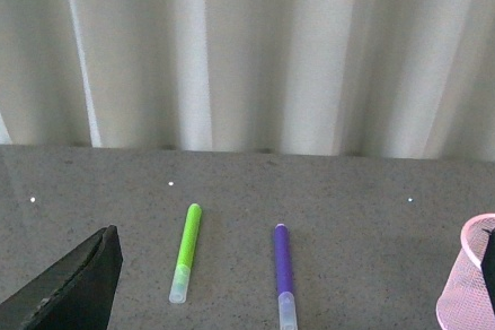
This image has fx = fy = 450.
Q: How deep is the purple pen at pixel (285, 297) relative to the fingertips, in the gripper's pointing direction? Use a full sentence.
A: The approach depth from the fingertips to the purple pen at pixel (285, 297) is about 8.7 in.
